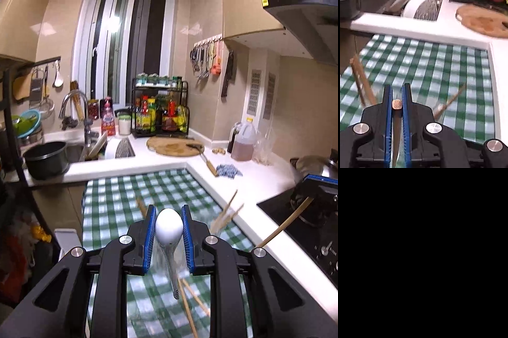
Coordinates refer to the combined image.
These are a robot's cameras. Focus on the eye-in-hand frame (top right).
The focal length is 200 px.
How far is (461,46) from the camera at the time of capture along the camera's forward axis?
77.2 cm

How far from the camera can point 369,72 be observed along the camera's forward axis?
0.624 meters

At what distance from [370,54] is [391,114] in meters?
0.640

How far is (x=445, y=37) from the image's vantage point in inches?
29.68

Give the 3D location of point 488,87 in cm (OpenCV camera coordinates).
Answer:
(21.1, 1.9, 61.6)

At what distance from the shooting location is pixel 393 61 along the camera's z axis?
0.679 meters

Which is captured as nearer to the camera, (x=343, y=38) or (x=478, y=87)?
(x=478, y=87)

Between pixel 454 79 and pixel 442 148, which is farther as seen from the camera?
pixel 454 79

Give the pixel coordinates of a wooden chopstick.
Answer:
(396, 131)

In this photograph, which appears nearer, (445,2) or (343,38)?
(343,38)

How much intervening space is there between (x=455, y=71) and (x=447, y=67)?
3.0 centimetres

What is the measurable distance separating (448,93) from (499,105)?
6.43 inches

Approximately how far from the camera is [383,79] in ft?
1.994

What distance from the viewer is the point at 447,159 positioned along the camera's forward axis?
70 mm

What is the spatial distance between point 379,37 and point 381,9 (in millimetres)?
239

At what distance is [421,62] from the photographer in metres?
0.687

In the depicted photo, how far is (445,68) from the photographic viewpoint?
676 millimetres

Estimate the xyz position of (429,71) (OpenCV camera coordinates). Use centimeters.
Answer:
(2.0, -4.3, 65.4)
